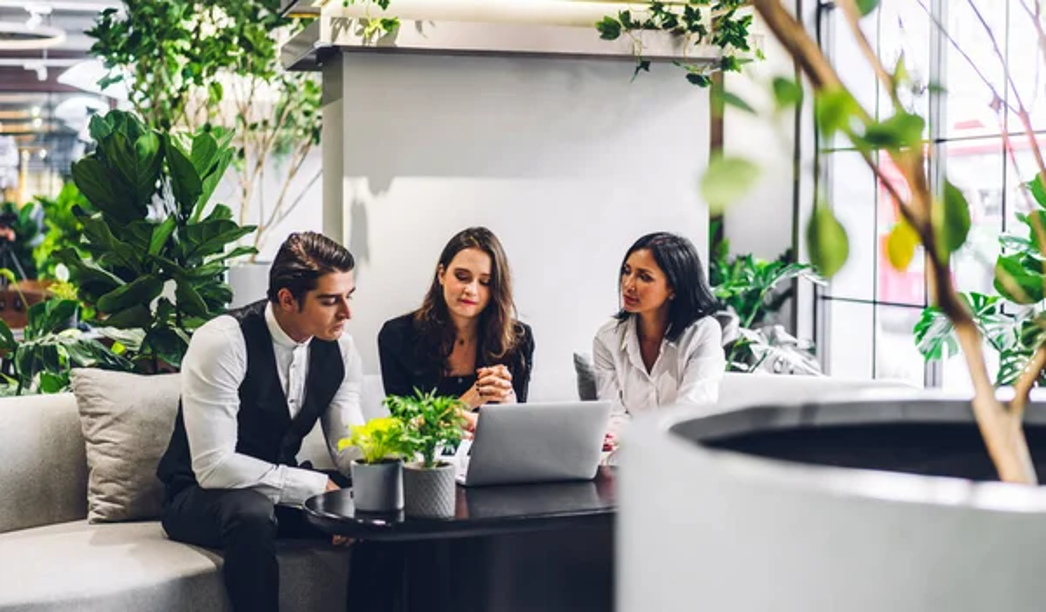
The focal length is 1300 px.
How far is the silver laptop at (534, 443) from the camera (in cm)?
337.9
